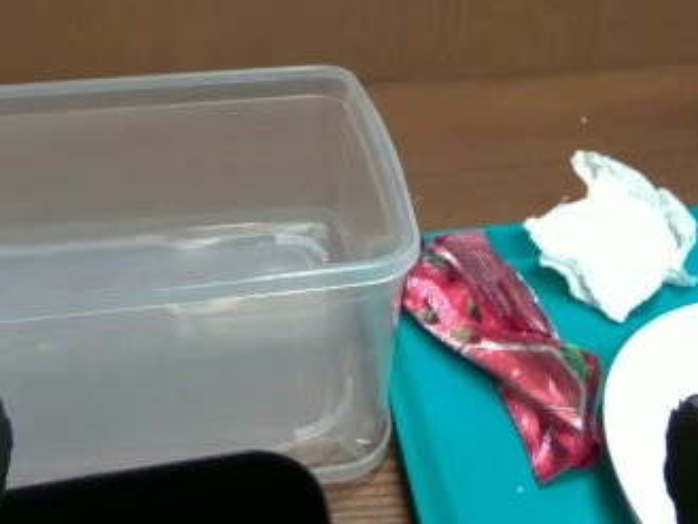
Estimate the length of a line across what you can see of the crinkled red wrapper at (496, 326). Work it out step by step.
Real span ≈ 12.5 cm
Opposite edges: (431, 241), (596, 456)
Span in the image = √((596 - 431)² + (456 - 241)²) = 271 px
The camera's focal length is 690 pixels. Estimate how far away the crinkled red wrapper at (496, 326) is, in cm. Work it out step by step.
Depth = focal length × real span / span in the image = 690 × 12.5 / 271 = 31.8 cm
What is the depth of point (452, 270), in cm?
34.6
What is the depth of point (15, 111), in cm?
36.1
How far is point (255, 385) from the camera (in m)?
0.245
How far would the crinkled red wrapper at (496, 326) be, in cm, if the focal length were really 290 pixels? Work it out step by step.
Depth = focal length × real span / span in the image = 290 × 12.5 / 271 = 13.4 cm
